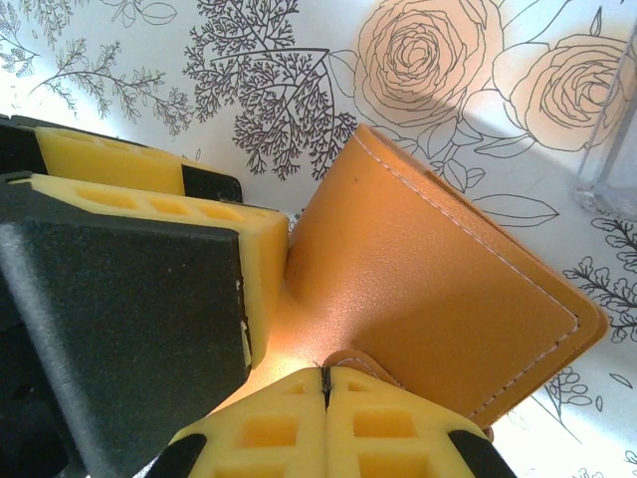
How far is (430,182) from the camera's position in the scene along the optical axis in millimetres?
81

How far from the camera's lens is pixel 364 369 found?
0.090m

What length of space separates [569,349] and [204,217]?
7.5 cm

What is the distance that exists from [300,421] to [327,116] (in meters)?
0.090

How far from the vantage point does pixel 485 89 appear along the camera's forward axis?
3.93 inches

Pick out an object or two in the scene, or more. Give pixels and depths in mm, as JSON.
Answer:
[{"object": "card holder", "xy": [428, 289], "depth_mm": 83}]

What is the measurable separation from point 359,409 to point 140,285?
0.044 metres

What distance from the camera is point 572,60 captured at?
0.090m

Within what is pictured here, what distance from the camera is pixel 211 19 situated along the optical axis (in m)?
0.142

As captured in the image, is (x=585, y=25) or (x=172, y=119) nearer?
(x=585, y=25)

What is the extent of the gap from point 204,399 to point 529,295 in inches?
2.73

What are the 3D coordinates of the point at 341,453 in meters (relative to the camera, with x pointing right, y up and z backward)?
(0.003, -0.032, -0.057)

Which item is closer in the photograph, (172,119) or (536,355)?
(536,355)

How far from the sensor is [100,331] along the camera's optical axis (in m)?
0.064

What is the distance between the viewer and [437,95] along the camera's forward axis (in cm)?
10.6

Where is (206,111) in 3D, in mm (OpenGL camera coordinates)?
(-44, 49, -148)

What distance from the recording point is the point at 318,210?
9.9 centimetres

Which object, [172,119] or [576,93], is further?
[172,119]
